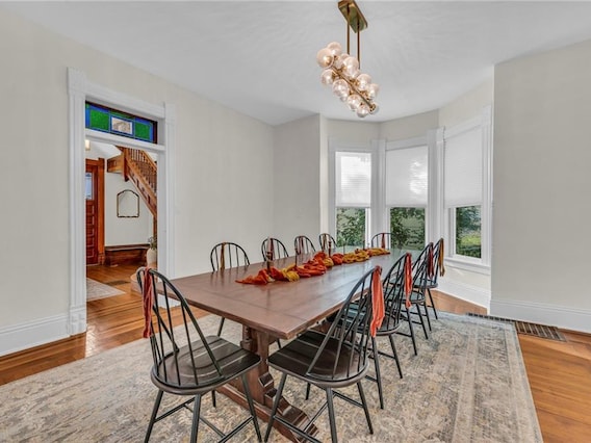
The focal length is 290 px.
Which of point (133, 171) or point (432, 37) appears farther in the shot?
point (133, 171)

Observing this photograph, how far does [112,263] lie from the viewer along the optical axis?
23.3 feet

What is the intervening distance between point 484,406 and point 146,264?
715 centimetres

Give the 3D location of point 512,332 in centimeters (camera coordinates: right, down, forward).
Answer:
(212, 109, 298)

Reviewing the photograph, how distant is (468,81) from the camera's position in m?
3.77

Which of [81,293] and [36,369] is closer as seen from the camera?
[36,369]

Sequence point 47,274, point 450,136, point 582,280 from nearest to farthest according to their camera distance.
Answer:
1. point 47,274
2. point 582,280
3. point 450,136

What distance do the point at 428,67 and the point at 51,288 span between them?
4462 mm

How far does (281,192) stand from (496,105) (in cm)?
319

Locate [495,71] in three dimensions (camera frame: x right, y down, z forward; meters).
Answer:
(2.27, -1.71, 3.45)

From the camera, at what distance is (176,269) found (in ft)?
12.0

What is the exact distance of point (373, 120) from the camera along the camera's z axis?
5060mm

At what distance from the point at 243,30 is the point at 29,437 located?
320 cm

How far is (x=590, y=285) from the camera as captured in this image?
9.92 ft

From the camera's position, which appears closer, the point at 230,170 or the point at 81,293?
the point at 81,293

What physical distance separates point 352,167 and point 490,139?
6.58 feet

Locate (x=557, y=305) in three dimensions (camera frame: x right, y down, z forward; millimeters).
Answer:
(2692, 865, 3154)

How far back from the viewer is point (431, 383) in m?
2.07

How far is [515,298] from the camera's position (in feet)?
11.0

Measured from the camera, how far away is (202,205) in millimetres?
4019

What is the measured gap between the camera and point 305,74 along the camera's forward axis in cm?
343

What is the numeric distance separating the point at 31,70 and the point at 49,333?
7.73 ft

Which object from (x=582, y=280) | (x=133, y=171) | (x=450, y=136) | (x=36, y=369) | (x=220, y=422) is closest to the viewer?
(x=220, y=422)
